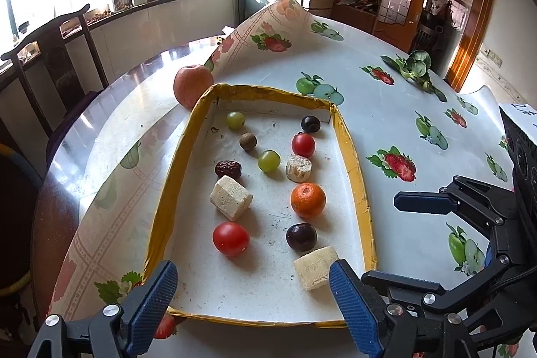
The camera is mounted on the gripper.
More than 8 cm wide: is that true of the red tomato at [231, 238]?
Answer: no
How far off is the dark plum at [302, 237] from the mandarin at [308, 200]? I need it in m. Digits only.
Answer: 0.037
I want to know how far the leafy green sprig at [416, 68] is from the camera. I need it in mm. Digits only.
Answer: 433
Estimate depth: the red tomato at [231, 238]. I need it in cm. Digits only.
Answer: 19.4
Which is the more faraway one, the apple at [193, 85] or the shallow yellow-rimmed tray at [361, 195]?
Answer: apple
